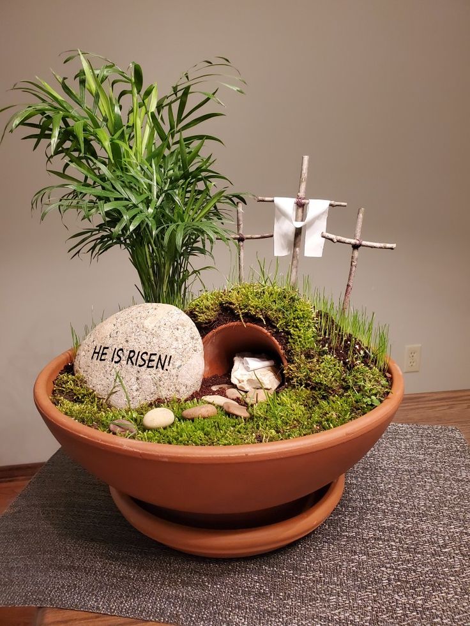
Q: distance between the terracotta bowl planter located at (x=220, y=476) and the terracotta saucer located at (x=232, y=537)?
8.4 centimetres
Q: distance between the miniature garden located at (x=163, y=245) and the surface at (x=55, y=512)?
30.4 centimetres
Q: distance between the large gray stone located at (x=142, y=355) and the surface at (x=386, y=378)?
24.4 centimetres
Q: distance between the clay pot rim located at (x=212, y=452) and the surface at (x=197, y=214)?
30.9 centimetres
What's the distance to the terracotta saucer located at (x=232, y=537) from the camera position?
66.2 centimetres
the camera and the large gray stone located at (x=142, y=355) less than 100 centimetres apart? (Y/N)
Y
